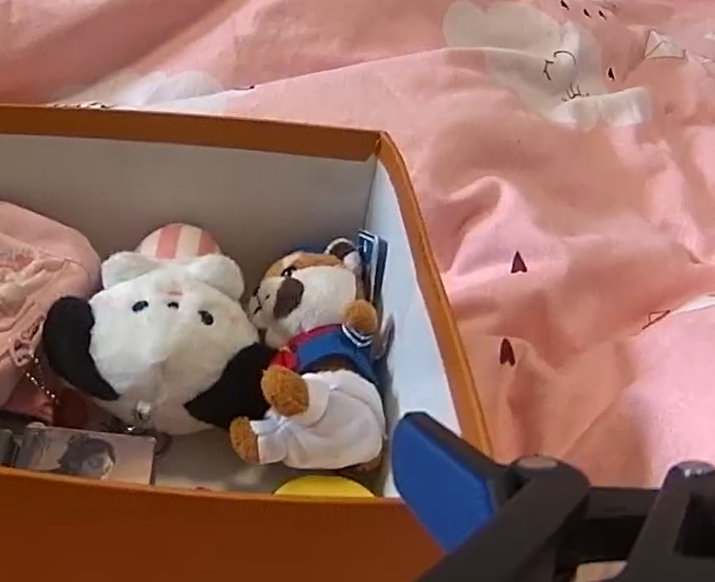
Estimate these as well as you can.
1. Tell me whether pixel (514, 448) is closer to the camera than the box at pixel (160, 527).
no
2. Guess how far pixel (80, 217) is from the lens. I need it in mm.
352
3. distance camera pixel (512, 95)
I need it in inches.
20.2
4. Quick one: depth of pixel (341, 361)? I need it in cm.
29.9
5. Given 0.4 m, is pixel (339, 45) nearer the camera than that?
no
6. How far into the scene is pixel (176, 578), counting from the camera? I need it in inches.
7.6
